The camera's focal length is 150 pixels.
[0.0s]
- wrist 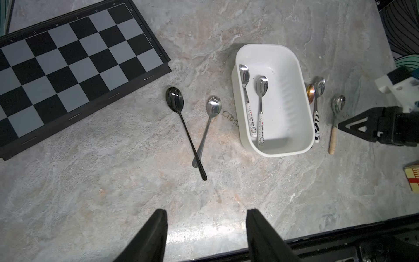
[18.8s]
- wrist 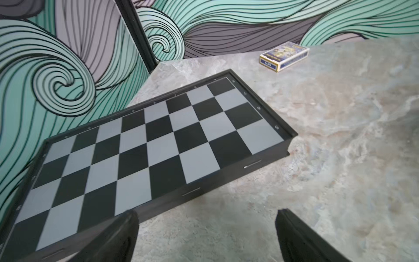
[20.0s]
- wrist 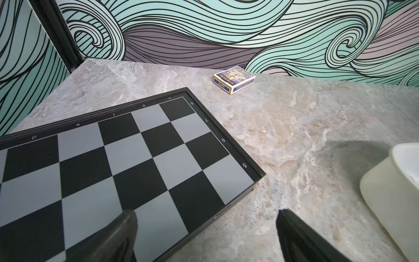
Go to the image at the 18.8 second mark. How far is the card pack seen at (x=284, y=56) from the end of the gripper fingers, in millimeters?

358 mm

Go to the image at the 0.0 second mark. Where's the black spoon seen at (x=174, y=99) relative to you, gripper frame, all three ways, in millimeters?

left by 71 mm, up by 3 mm, forward by 260 mm

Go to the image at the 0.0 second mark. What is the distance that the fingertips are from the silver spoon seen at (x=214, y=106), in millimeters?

265 mm

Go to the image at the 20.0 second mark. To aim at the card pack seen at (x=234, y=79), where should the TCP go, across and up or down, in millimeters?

right by 63 mm, up by 37 mm

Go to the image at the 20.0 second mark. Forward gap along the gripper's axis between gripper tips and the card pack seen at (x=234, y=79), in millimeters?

290 mm

